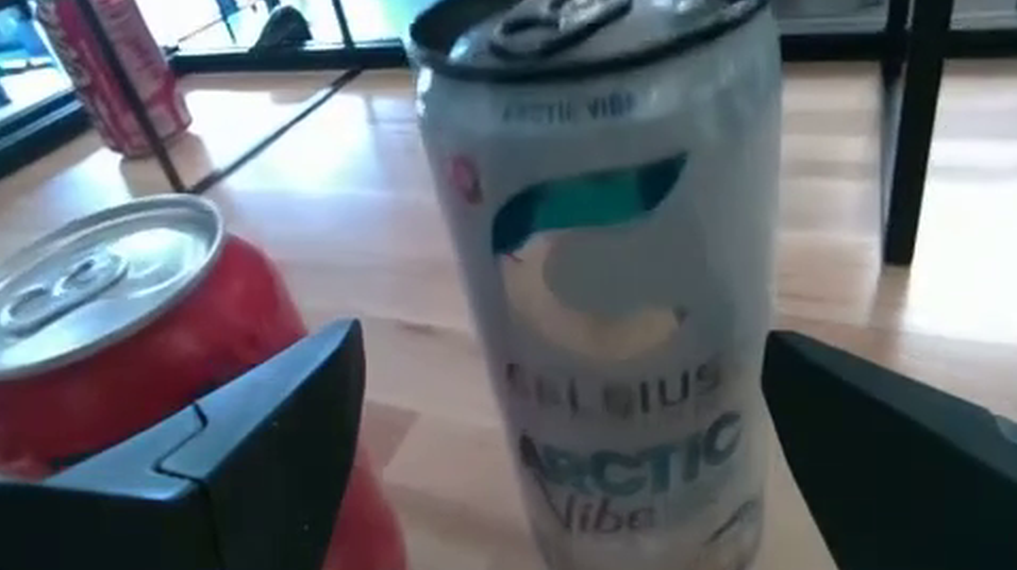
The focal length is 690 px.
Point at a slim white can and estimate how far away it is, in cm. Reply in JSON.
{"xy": [613, 281], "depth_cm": 10.3}
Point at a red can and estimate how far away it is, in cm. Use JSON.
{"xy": [143, 364], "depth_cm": 11.8}
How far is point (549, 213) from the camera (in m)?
0.098
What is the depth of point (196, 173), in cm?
47.2
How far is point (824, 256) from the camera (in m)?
0.287
